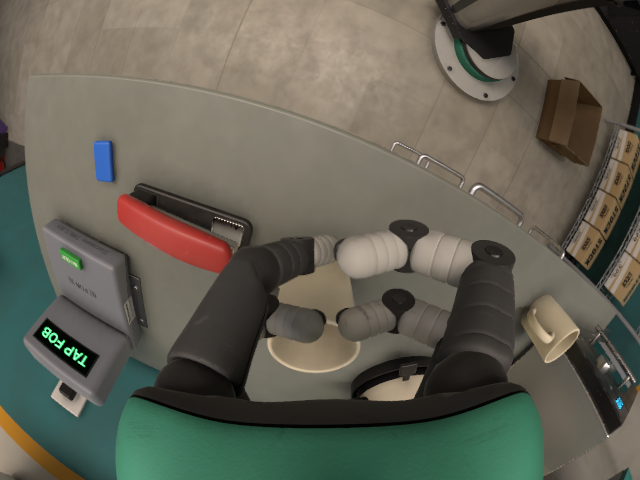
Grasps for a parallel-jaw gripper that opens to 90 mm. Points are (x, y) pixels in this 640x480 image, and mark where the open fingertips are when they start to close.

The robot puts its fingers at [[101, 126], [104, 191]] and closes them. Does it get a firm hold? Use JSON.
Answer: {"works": true}

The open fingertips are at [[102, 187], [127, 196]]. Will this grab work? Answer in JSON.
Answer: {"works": false, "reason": "misses"}

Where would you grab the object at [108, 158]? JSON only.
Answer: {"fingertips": [[97, 134], [116, 186]]}

